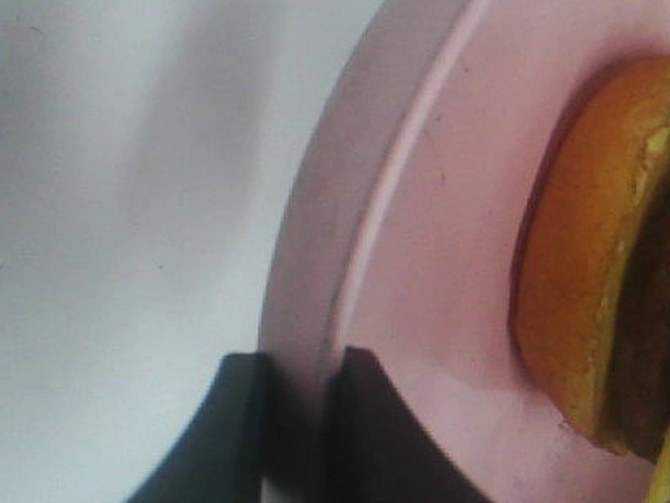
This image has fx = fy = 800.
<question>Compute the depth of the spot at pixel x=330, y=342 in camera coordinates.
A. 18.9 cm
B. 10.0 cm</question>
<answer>B</answer>
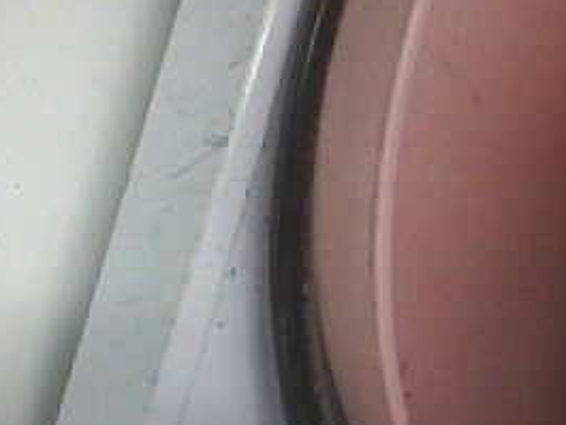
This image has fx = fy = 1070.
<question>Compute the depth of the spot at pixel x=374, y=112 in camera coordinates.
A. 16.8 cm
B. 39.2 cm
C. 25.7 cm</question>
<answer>A</answer>
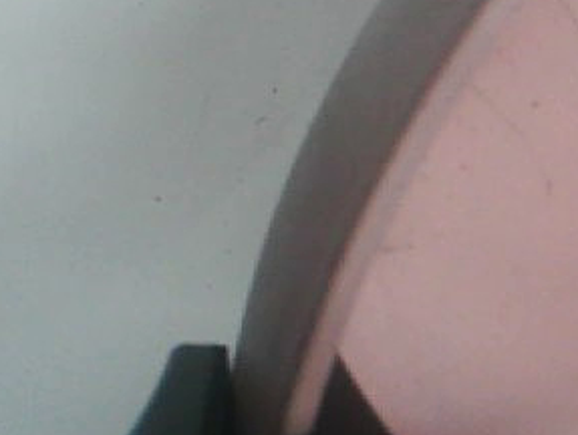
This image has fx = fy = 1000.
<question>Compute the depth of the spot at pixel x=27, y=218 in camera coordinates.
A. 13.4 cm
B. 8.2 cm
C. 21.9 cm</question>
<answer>C</answer>
